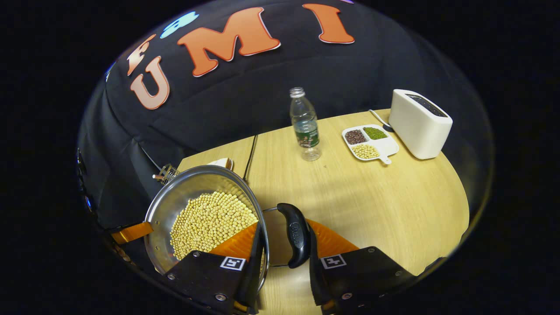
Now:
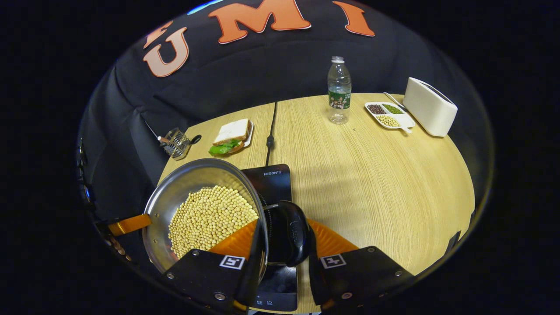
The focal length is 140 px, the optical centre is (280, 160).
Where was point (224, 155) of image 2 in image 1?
hidden
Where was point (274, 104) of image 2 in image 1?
[253, 138]
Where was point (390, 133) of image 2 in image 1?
[367, 165]
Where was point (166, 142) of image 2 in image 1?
[160, 179]
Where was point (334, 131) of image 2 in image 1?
[304, 170]
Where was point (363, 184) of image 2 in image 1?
hidden
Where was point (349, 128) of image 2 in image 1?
[320, 166]
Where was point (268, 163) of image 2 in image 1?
hidden
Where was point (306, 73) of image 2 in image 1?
[283, 102]
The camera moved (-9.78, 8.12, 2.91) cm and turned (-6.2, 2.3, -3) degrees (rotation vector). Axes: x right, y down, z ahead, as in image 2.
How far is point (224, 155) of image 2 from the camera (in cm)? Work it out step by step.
Match in image 1: hidden, so can't triangulate
Depth ≈ 37.0 cm
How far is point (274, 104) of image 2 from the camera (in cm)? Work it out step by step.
Match in image 1: (253, 138)
Lens distortion: too large to triangulate
Depth ≈ 54.6 cm
